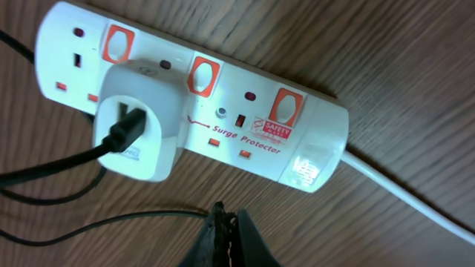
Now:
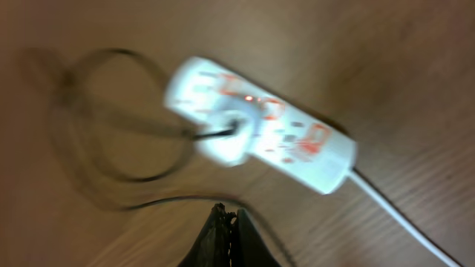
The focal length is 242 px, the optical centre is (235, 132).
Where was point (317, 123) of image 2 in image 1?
[282, 89]
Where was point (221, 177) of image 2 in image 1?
[163, 182]
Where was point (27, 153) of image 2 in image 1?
out of view
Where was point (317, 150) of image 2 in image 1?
[288, 134]
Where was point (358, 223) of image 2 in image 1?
[358, 214]
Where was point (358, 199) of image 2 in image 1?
[357, 185]
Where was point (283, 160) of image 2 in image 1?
[237, 155]
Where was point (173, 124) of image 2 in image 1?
[72, 120]
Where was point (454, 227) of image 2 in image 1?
out of view
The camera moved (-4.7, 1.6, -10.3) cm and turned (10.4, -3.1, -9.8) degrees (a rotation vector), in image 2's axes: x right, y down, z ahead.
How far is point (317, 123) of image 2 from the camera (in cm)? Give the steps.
Same point in image 1: (282, 89)
Lens distortion: small
Corrected for the turn = (282, 89) rotated by (-10.4, 3.1, 9.8) degrees = (298, 143)
Disparity in y = 143 - 123 = 20 px
Pixels from centre = 143 - 132 = 11 px
Depth = (focal length × move down - pixels from centre × move ahead) / disparity = (242 × 1.6 - 11 × (-10.3)) / 20 = (387.2 - (-113.3)) / 20 = 500.5 / 20 = 25.0 cm
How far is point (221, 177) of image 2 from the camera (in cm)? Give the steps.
Same point in image 1: (163, 182)
Lens distortion: small
Corrected for the turn = (163, 182) rotated by (-10.4, 3.1, 9.8) degrees = (162, 216)
Disparity in x = 162 - 221 = -59 px
Pixels from centre = 162 - 235 = -73 px
Depth = (focal length × move right - pixels from centre × move ahead) / disparity = (242 × (-4.7) - (-73) × (-10.3)) / (-59) = (-1137.4 - 751.9) / (-59) = -1889.3 / (-59) = 32.0 cm
